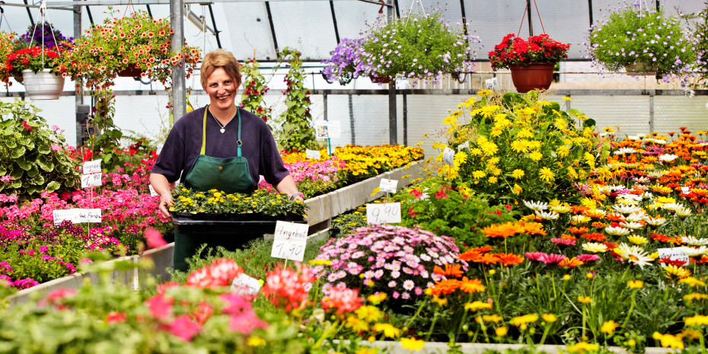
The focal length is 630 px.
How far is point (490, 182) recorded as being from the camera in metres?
3.26

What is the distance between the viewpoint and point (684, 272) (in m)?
2.11

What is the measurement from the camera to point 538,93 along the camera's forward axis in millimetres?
4277

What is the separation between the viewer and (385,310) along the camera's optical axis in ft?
7.16

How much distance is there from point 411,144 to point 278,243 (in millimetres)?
5832

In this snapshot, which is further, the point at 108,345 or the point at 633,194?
the point at 633,194

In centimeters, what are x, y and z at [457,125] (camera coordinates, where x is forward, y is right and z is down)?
(403, 66, -32)

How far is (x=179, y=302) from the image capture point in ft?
3.78

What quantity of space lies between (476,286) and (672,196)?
2671 millimetres

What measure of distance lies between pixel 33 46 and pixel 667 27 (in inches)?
241

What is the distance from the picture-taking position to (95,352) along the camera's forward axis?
3.09 ft

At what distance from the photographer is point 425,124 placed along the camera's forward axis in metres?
7.86

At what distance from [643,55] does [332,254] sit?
4505 millimetres

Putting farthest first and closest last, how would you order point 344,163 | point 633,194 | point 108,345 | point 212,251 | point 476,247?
point 344,163 → point 633,194 → point 212,251 → point 476,247 → point 108,345

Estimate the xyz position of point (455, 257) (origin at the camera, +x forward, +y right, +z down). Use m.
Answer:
(2.19, 0.35, 0.28)

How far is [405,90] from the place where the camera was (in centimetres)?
785

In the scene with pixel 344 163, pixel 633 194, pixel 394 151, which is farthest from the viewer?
pixel 394 151

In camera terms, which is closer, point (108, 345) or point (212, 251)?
point (108, 345)

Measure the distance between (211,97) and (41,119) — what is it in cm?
181

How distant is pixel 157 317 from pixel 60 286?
7.52 ft

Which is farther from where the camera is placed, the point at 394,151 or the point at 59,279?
the point at 394,151

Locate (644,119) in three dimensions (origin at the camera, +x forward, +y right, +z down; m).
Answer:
(7.48, 3.44, -0.68)

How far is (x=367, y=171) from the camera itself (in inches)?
217
